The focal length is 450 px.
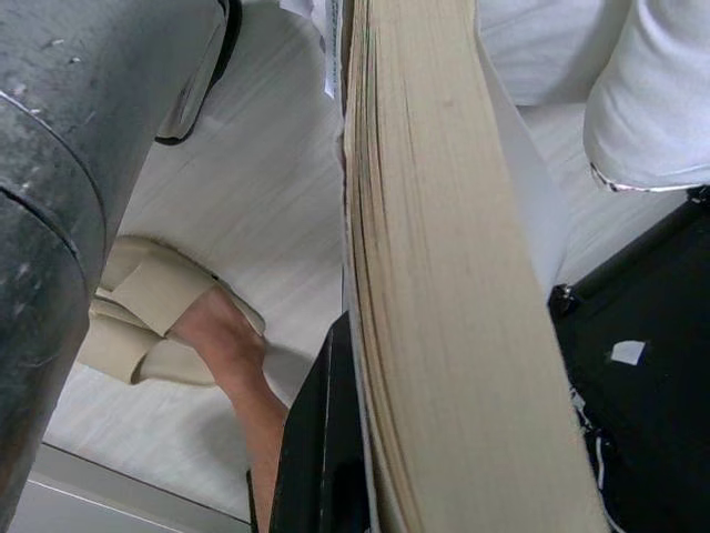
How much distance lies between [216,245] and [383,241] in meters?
0.57

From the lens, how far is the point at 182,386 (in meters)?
0.72

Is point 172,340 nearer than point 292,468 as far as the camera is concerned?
No

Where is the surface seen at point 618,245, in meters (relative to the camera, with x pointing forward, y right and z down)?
(0.724, 0.436, -0.024)

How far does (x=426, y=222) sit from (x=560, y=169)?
66.6 centimetres

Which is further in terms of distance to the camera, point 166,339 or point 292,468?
point 166,339

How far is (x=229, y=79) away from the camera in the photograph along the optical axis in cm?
51.5

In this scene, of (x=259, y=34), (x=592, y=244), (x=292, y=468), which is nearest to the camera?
(x=292, y=468)

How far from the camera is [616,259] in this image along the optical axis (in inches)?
28.87

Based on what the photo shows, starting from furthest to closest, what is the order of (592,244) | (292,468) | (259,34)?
(592,244)
(259,34)
(292,468)

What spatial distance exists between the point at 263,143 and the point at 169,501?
67.5 cm

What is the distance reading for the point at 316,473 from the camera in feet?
0.21

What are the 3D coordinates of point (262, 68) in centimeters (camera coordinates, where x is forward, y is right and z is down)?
(51.4, -10.5, -22.2)

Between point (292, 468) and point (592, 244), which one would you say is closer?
point (292, 468)

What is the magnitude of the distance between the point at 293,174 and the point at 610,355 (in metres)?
0.63

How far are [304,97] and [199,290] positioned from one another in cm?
28.6

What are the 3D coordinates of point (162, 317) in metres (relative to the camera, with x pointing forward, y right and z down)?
(0.590, -0.253, 0.075)

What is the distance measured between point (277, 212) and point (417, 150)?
53.7cm

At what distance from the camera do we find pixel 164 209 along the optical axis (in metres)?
0.57

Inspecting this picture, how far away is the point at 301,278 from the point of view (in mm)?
644

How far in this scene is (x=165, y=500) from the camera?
0.80 meters

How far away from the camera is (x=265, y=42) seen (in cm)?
50.1

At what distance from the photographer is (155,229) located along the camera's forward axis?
58.0 centimetres
